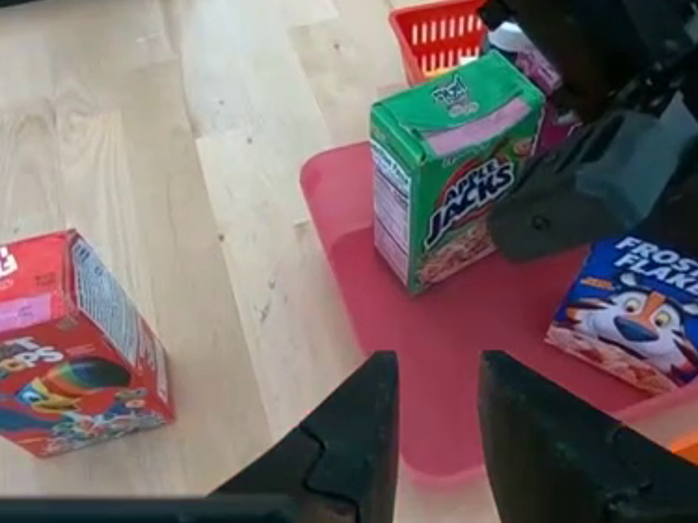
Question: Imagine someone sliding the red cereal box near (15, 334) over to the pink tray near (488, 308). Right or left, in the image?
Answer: right

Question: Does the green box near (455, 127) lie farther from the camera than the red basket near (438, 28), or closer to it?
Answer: closer

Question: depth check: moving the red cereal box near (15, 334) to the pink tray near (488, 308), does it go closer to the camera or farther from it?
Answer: farther

